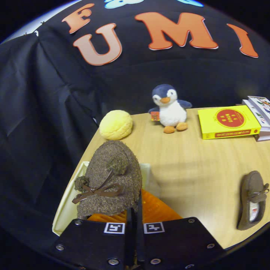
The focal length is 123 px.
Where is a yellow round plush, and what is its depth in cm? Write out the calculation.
Location: (116, 125)
Edges: (99, 125), (132, 125)
Span in the image = 132 - 99 = 33 px
Physical span ≈ 15.3 cm
Depth = focal length × physical span / span in the image = 123 × 15.3 / 33 = 57.0 cm
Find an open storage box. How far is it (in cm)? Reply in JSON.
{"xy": [64, 209], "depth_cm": 23.3}
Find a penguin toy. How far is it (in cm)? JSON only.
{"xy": [170, 109], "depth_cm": 47.6}
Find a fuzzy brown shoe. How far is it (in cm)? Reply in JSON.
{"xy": [111, 180], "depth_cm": 11.8}
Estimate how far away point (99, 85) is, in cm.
77.9
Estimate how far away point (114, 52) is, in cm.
51.2
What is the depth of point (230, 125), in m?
0.374
